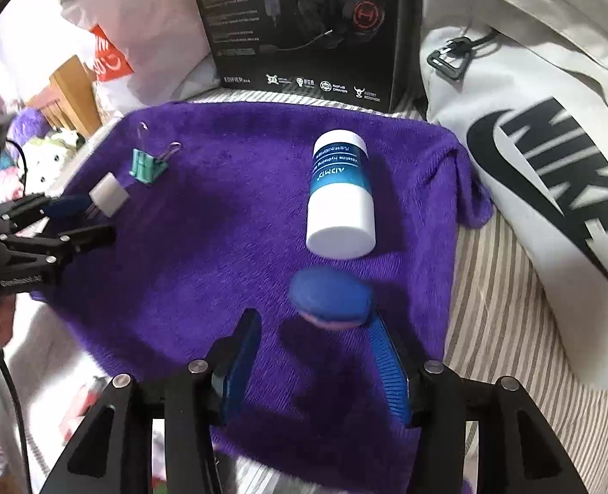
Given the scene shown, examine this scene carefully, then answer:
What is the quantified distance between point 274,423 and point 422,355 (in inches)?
3.11

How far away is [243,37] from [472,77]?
8.53 inches

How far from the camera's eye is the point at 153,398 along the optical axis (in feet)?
0.212

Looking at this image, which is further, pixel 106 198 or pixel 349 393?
pixel 106 198

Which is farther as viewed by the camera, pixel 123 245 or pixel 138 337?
pixel 123 245

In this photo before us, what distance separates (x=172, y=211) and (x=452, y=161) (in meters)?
0.195

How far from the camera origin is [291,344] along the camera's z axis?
129 mm

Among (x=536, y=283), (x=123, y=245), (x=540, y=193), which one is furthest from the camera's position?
(x=123, y=245)

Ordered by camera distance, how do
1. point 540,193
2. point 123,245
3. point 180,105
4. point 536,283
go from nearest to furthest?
1. point 540,193
2. point 536,283
3. point 123,245
4. point 180,105

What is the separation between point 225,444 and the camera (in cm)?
9.8

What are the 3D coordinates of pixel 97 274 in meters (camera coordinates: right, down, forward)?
(-0.166, 0.022, 0.166)

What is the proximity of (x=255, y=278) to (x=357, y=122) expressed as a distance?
0.397 feet

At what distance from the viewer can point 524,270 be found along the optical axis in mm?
133

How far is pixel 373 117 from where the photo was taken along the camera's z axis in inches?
6.32

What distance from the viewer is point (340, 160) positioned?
0.140 meters

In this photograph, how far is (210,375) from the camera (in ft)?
0.239

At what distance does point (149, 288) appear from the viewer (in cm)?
15.5

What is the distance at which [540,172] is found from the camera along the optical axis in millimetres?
95

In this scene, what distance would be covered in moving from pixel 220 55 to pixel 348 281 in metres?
0.288

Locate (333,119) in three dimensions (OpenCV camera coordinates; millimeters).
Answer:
(20, -88, 170)

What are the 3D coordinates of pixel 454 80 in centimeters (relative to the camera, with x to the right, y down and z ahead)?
(10.4, -11.8, 13.9)

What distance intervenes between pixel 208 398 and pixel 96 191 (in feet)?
0.695

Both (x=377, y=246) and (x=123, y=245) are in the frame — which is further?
(x=123, y=245)
